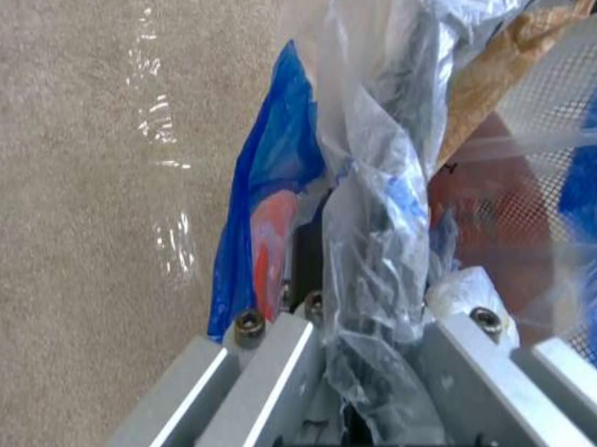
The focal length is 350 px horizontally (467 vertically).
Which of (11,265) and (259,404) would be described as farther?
(11,265)

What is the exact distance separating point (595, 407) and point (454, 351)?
0.027m

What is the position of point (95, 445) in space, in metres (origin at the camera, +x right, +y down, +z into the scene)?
(-0.187, 0.155, 0.326)

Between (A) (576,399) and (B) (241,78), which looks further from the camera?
(B) (241,78)

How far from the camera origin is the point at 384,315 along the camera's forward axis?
0.095m

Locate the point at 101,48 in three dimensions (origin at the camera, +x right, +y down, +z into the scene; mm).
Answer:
(-223, -149, 397)

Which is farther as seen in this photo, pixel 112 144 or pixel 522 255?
pixel 112 144

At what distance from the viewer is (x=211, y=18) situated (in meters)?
0.464

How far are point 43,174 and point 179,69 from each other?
0.173 meters

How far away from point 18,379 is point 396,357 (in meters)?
0.359

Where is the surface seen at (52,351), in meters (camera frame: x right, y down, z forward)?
(-0.227, 0.089, 0.327)

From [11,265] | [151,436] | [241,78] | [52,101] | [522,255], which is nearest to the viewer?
[151,436]

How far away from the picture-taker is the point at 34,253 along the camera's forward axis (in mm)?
335

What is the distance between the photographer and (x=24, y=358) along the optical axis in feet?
1.042

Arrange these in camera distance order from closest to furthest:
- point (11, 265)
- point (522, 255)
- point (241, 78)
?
1. point (522, 255)
2. point (11, 265)
3. point (241, 78)

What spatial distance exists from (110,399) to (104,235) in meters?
0.122

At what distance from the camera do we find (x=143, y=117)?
402mm

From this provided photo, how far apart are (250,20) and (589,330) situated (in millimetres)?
459

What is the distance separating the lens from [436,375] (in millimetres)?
91

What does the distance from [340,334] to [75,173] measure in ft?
1.191

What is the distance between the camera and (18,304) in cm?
32.4

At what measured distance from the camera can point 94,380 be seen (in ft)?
1.097

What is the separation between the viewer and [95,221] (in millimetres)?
360
